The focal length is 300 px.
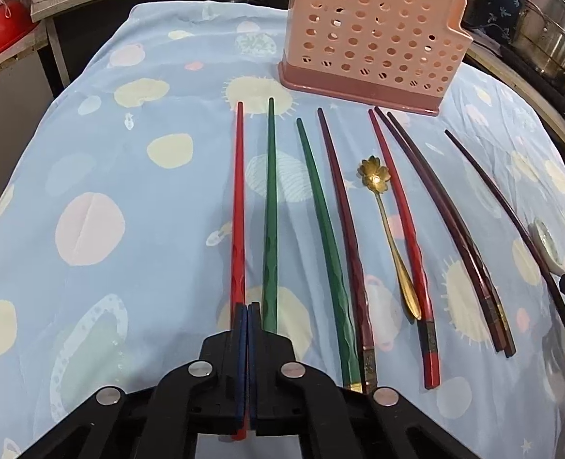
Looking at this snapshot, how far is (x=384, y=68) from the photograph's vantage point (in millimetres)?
246

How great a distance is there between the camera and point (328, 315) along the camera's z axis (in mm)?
151

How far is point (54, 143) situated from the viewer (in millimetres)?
183

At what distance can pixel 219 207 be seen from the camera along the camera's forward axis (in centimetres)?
17.7

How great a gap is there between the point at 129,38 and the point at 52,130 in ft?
0.62

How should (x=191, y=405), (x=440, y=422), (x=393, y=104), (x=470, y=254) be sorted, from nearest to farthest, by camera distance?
1. (x=191, y=405)
2. (x=440, y=422)
3. (x=470, y=254)
4. (x=393, y=104)

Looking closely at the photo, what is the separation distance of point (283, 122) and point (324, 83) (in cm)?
7.5

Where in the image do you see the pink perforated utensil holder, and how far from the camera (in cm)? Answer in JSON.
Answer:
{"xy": [372, 39], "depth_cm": 22.1}

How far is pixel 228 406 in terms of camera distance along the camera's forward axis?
6.7 centimetres

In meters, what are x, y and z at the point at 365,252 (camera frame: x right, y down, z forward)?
(0.051, 0.014, 0.178)

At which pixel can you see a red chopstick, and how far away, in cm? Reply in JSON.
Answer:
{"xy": [238, 189], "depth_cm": 18.6}

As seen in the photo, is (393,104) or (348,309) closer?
(348,309)

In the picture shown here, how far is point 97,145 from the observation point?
0.19 m

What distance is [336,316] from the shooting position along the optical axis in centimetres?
15.1

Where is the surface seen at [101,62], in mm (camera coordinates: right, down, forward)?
(-199, -194, 255)

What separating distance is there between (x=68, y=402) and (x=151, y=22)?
437mm

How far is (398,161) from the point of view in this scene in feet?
0.76

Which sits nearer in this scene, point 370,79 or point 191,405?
point 191,405

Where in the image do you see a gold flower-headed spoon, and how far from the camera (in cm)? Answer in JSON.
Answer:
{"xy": [384, 228], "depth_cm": 19.1}

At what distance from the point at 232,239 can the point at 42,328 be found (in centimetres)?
11.9
